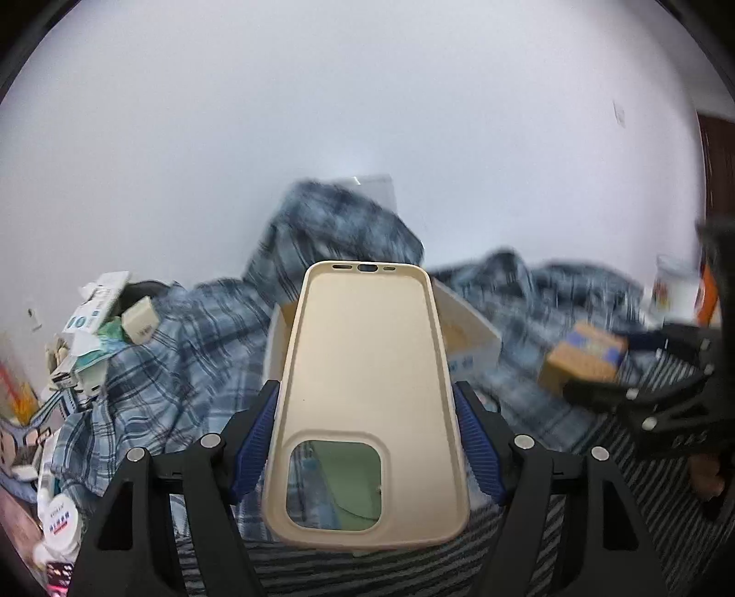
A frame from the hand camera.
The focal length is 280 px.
Q: what depth is the surface at (x=242, y=139) at
(1) 77.4 cm
(2) 12.3 cm
(3) 22.7 cm
(4) 41.9 cm
A: (4) 41.9 cm
Q: Estimate how far from the lens the surface at (x=449, y=219) is.
(1) 58.6 cm
(2) 121.0 cm
A: (1) 58.6 cm
Q: How far does the surface at (x=195, y=252) sit from the surface at (x=449, y=219)?
(1) 28.1 cm
(2) 54.1 cm
A: (2) 54.1 cm
